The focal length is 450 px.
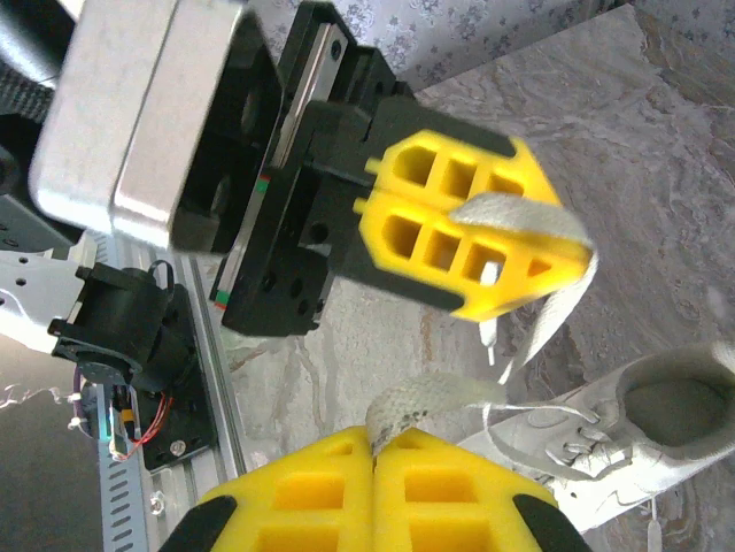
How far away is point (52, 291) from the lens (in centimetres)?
33.7

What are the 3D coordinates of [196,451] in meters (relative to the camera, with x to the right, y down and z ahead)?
(-0.160, 0.163, 0.415)

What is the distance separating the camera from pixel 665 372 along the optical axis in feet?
1.03

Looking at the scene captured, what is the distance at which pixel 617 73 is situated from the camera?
1.929 ft

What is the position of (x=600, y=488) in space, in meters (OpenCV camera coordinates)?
(0.141, 0.129, 0.272)

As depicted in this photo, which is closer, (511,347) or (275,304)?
(275,304)

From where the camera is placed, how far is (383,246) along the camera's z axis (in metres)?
0.12

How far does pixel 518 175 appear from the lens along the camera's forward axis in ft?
0.39

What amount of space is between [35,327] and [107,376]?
2.92 inches

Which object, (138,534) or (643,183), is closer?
(138,534)

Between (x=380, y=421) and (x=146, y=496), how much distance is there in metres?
0.42

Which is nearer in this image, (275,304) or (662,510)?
(275,304)

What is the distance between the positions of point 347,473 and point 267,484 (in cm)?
1.2

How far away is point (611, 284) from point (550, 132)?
0.22m

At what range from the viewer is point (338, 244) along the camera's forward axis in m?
0.12

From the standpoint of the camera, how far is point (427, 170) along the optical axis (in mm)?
128

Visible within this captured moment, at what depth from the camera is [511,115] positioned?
0.58 meters
